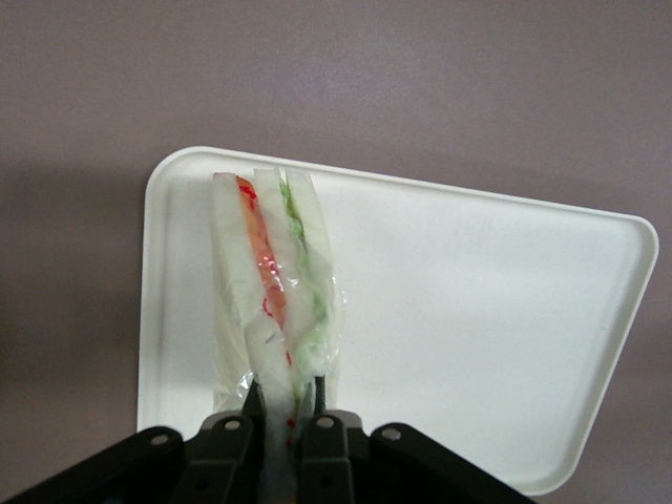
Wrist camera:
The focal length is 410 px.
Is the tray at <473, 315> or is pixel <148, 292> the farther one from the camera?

the tray at <473, 315>

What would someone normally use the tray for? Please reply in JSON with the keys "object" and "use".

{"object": "tray", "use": "holding, carrying or serving items such as food"}

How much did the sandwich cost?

I can't tell the sandwich's price from a photo.

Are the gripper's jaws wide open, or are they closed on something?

Closed on something

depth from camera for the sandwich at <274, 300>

6.7 in

